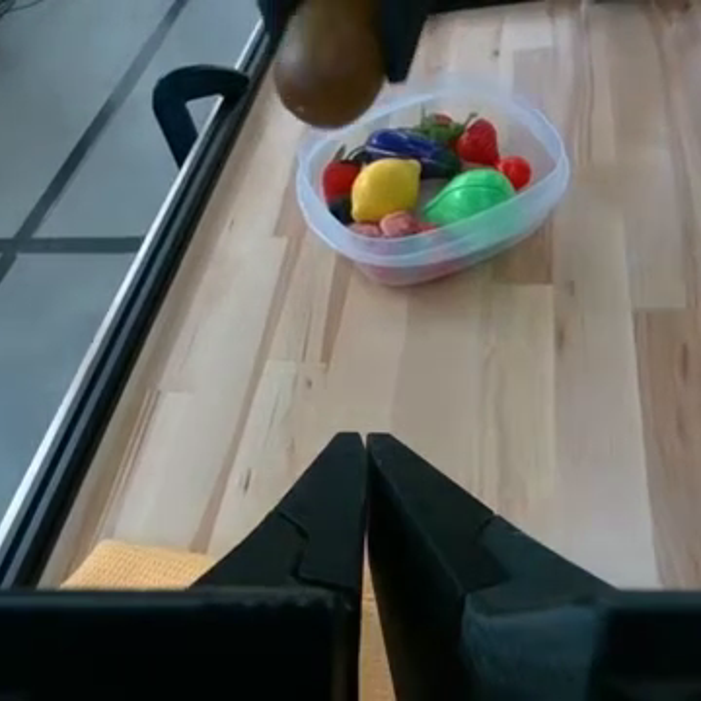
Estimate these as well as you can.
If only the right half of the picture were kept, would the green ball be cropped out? No
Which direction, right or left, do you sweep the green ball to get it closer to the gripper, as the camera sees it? Left
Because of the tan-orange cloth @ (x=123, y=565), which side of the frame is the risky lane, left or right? Left
